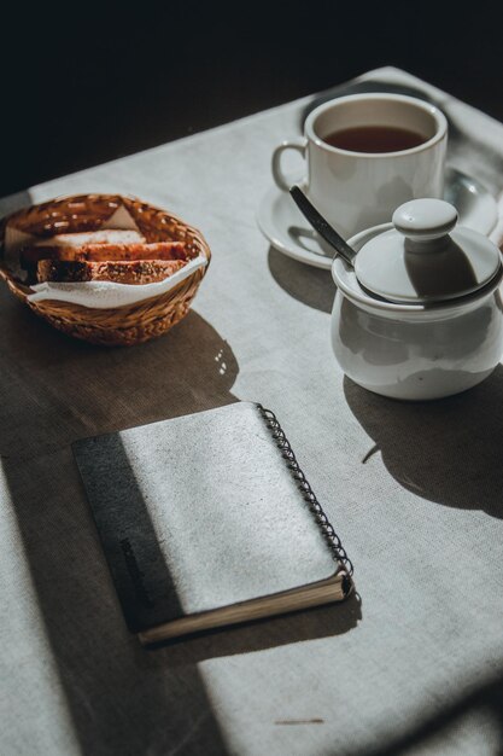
A gripper closing on the white ceramic cup needs an opening of about 0.084 metres.
Out of the spiral notebook and the toast slice located at (106,251), the one further from the camera is the toast slice.
The segment joining the white napkin in basket located at (111,289) and the metal teaspoon located at (322,226) has a length of 0.130 metres.
Along its longest axis, the toast slice located at (106,251) measures 0.102 metres.
